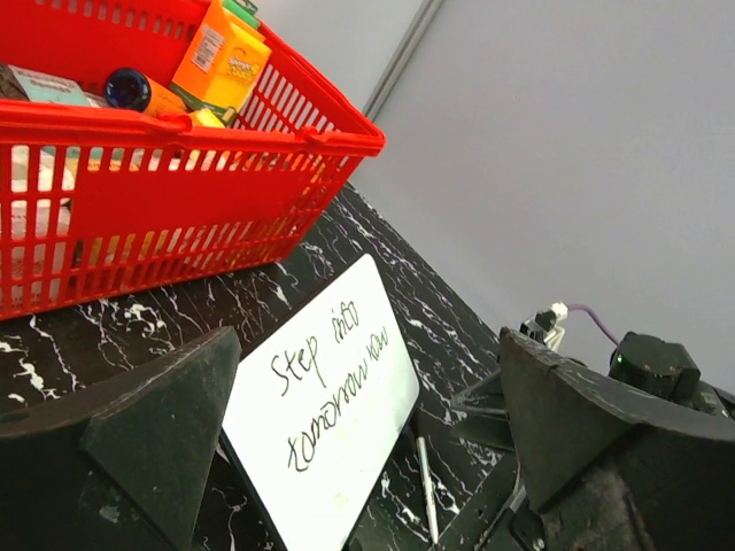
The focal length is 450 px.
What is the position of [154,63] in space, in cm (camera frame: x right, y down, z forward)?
(-28.5, -28.7, 58.7)

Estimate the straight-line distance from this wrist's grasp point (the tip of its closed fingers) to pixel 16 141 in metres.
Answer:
0.26

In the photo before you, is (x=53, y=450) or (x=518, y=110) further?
(x=518, y=110)

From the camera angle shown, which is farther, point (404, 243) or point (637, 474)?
point (404, 243)

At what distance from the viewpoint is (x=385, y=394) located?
0.51 m

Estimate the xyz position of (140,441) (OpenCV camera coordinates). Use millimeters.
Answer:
(-45, 32, 87)

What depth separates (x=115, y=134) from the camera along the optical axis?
304mm

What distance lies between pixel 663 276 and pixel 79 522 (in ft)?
2.79

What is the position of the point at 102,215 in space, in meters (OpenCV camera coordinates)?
(-0.222, -0.054, 0.370)

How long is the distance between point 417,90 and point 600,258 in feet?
1.62

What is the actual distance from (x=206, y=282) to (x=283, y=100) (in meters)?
0.28

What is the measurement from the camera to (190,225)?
0.46 m

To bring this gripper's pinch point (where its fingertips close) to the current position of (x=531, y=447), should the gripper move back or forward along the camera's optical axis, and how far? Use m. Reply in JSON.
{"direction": "back", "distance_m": 0.034}

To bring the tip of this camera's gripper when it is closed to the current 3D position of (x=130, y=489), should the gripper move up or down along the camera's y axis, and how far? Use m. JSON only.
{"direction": "down", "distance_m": 0.021}

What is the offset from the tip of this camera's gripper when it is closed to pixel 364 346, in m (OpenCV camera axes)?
(-0.003, 0.053, 0.340)

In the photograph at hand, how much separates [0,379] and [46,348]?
0.04m

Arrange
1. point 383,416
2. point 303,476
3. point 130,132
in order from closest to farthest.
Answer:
point 130,132, point 303,476, point 383,416

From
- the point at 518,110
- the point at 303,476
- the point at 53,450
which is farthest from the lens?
the point at 518,110

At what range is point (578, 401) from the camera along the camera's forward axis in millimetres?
90

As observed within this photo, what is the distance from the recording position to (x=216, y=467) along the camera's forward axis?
1.350ft

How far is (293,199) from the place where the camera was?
1.772 ft

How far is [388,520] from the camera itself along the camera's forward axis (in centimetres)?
46.5

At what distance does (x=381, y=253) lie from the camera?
0.85 m

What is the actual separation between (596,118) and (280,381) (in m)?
0.69

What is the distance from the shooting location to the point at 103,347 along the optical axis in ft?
1.43

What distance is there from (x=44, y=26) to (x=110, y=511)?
0.60m

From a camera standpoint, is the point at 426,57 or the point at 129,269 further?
the point at 426,57
